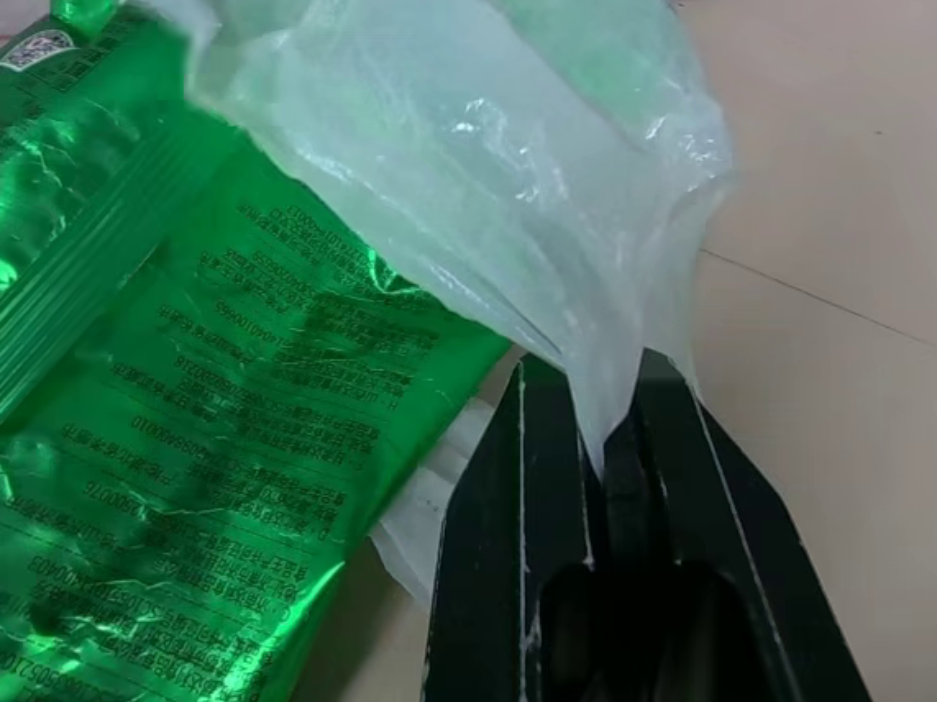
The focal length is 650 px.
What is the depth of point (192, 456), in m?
0.094
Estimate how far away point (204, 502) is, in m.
0.093
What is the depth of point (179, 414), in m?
0.096
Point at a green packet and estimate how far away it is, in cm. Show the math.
Pixel: (217, 442)
Edge pixels: (54, 367), (333, 584)
Span in pixels = √((333 - 54)² + (584 - 367)²) = 353 px
Actual span ≈ 5.1 cm
Distance from the camera = focal length × actual span / span in pixels = 650 × 5.1 / 353 = 9.4 cm
